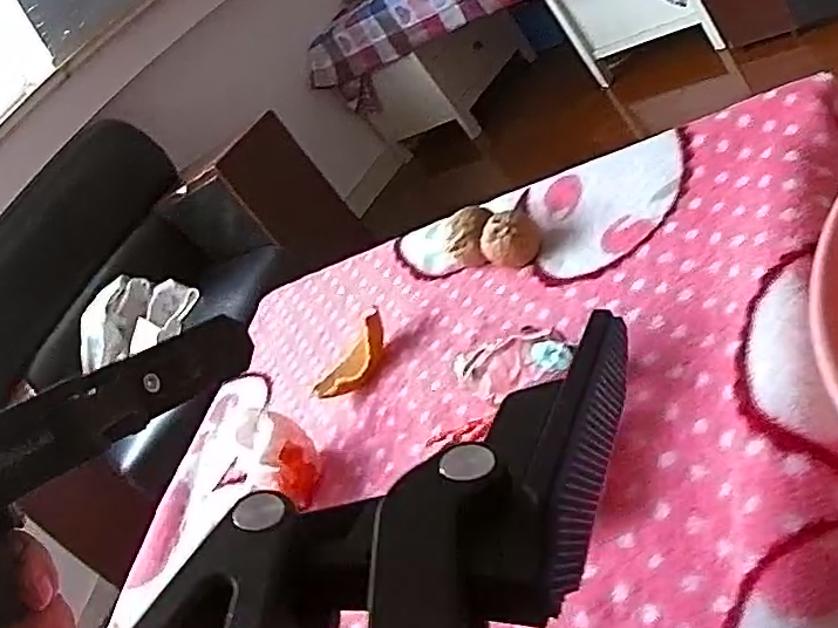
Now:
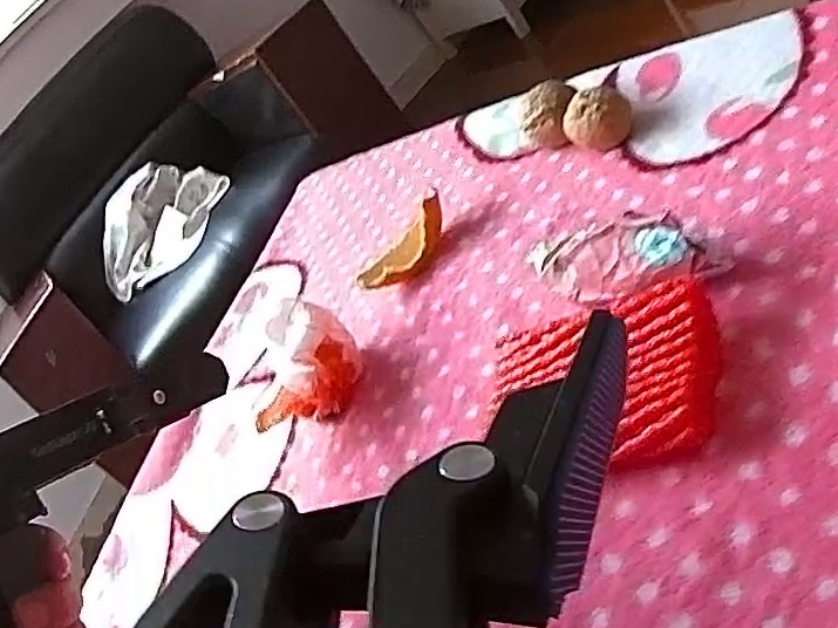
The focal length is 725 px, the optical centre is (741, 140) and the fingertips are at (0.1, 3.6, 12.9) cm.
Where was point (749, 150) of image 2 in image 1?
[635, 263]
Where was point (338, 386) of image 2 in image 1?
[301, 484]
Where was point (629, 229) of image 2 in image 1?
[526, 342]
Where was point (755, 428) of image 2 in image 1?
[631, 506]
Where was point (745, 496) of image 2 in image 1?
[622, 562]
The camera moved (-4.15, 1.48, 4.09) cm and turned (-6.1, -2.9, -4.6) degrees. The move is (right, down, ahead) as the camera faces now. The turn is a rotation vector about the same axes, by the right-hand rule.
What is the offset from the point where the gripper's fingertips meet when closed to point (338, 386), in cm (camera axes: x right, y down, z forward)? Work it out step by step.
Same point in image 1: (301, 484)
Lens distortion: too large to triangulate
Depth ≈ 29.5 cm
Right of the camera ≈ -19.4 cm
Down from the camera ≈ 11.8 cm
Offset = (right, down, depth) − fingertips = (-19.4, 11.8, 29.5) − (0.1, 3.6, 12.9) = (-19.5, 8.2, 16.6) cm
Between the fingers? no
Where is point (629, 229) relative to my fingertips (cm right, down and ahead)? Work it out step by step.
Same point in image 1: (526, 342)
Lens distortion: too large to triangulate
Depth ≈ 26.3 cm
Right of the camera = (x − centre x) × depth / focal length = (629 − 741) × 26.3 / 725 = -4.1 cm
Down from the camera = (y − centre y) × depth / focal length = (229 − 140) × 26.3 / 725 = 3.2 cm
Offset = (right, down, depth) − fingertips = (-4.1, 3.2, 26.3) − (0.1, 3.6, 12.9) = (-4.2, -0.4, 13.4) cm
Between the fingers? no
